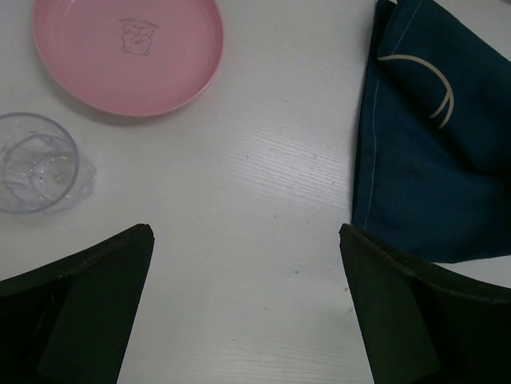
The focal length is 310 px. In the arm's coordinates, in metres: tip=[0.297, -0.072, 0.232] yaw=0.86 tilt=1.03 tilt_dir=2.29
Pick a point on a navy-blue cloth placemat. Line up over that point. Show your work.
Navy-blue cloth placemat: at (432, 190)
Spot straight below the gripper: (210, 234)
Error right in the image ≈ 0.305 m
Error up in the image ≈ 0.059 m
Image right, in the arm's axes = (cos(yaw), sin(yaw)) = (cos(0.86), sin(0.86)) = (0.652, 0.758)
Image up, in the arm's axes = (-sin(yaw), cos(yaw)) = (-0.758, 0.652)
Move = error right × image right + error up × image up = 0.305 × (0.652, 0.758) + 0.059 × (-0.758, 0.652) = (0.154, 0.270) m
Target = tip + move = (0.297, -0.072) + (0.154, 0.270) = (0.451, 0.198) m
Length of the move = √(0.154² + 0.270²) = 0.311 m
Lined up before the move (within 0.02 m)? 0.311 ≥ 0.02, so no
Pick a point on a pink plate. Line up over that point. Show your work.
Pink plate: at (132, 58)
Spot straight below the gripper: (210, 234)
Error right in the image ≈ -0.095 m
Error up in the image ≈ 0.203 m
Image right, in the arm's axes = (cos(yaw), sin(yaw)) = (cos(0.86), sin(0.86)) = (0.652, 0.758)
Image up, in the arm's axes = (-sin(yaw), cos(yaw)) = (-0.758, 0.652)
Move = error right × image right + error up × image up = -0.095 × (0.652, 0.758) + 0.203 × (-0.758, 0.652) = (-0.216, 0.060) m
Target = tip + move = (0.297, -0.072) + (-0.216, 0.060) = (0.081, -0.012) m
Length of the move = √((-0.216)² + 0.060²) = 0.224 m
Lined up before the move (within 0.02 m)? 0.224 ≥ 0.02, so no
